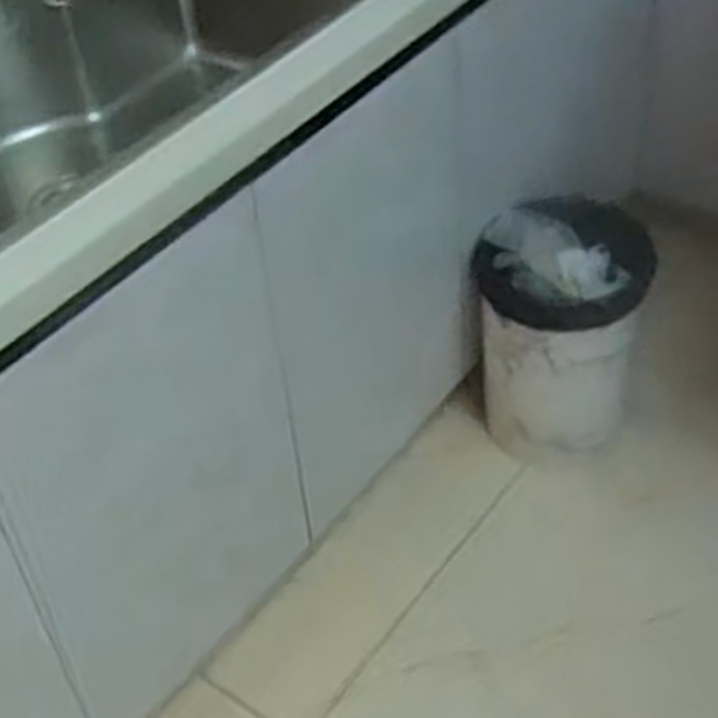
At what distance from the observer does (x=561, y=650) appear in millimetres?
1615

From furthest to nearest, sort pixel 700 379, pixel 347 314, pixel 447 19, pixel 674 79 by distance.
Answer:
pixel 700 379
pixel 674 79
pixel 347 314
pixel 447 19

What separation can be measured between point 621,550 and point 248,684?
1.887 feet

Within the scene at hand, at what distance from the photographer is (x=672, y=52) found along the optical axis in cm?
200.5

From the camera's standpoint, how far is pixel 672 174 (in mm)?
2143

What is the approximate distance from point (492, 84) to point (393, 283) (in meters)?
0.32

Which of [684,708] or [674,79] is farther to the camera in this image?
[674,79]

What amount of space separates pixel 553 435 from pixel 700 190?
0.68 meters

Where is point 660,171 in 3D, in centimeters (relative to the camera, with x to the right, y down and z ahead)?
(57.4, -35.7, 215.7)

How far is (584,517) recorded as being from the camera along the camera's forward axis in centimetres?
171.1

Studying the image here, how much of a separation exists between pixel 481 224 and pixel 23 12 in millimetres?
709

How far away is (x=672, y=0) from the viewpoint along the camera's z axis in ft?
6.40

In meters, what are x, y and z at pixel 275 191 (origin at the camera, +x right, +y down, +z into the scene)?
(-0.102, -0.205, 1.379)

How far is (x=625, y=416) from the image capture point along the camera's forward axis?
1.75 metres

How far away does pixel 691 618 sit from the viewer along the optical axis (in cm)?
162.8

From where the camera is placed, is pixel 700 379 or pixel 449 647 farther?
pixel 700 379

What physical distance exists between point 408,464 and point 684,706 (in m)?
0.51

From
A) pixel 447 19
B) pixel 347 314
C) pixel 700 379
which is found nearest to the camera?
pixel 447 19

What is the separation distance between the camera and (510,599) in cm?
164.8

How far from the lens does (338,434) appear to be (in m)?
1.60

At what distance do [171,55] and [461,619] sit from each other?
0.91m

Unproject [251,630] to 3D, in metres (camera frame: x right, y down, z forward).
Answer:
(-0.146, 0.366, 1.550)

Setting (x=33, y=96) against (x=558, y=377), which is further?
(x=558, y=377)
